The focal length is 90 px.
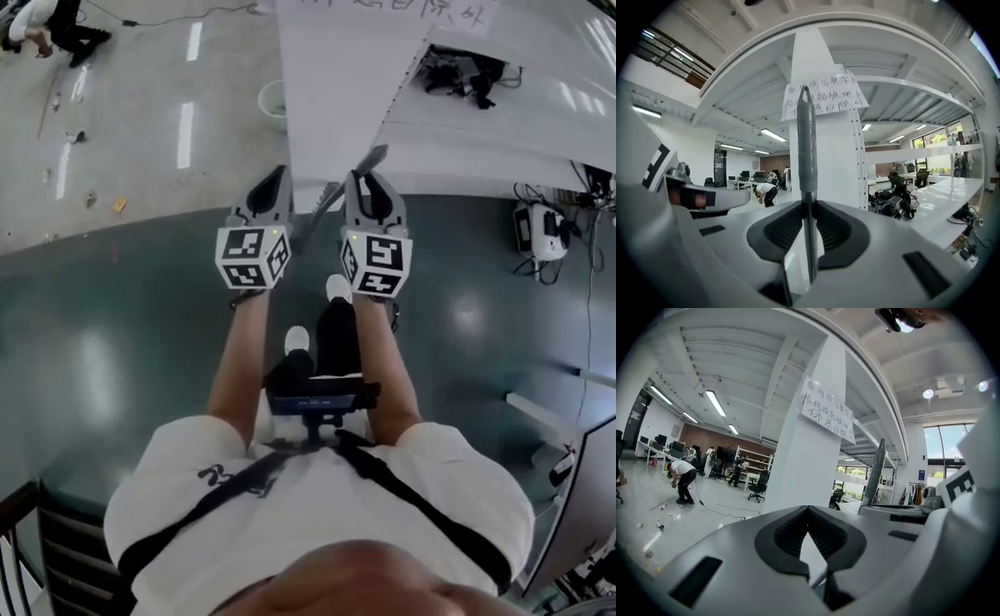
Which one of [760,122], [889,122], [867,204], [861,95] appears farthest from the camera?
[760,122]

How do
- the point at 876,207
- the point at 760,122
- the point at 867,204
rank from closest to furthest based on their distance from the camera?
1. the point at 867,204
2. the point at 876,207
3. the point at 760,122

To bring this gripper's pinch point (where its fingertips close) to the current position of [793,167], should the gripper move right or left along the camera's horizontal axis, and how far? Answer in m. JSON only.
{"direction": "left", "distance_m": 0.047}

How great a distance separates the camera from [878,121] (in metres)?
0.827

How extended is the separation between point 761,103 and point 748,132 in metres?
1.250

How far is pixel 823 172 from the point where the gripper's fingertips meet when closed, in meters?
0.171

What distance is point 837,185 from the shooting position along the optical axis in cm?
25.8

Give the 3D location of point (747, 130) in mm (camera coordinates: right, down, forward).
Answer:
(-1978, -810, 2469)

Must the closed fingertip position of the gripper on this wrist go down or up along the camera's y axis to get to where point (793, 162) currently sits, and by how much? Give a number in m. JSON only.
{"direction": "up", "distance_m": 0.032}

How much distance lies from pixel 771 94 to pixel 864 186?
2.083 m

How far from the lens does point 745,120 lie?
87.63 inches

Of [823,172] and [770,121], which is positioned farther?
[770,121]

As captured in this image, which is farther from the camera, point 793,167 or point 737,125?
point 737,125

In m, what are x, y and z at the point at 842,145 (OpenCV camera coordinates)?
(0.098, -0.034, 0.265)

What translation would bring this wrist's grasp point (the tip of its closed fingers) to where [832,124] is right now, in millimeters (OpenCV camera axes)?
(78, -156, 170)

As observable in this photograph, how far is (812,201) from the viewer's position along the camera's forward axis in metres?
0.101

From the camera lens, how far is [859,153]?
331 millimetres

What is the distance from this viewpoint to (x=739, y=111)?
181.8cm

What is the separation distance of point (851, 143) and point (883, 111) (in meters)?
0.799

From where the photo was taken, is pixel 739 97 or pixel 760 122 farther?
pixel 760 122

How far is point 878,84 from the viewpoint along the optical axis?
351 mm

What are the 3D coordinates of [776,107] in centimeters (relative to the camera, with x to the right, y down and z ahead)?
(-83.3, -118.8, 195.5)

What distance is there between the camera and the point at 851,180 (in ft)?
0.819

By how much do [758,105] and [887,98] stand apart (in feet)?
7.654

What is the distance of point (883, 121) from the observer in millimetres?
811

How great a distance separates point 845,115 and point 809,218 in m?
0.293

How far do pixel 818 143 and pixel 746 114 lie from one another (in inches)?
105.50
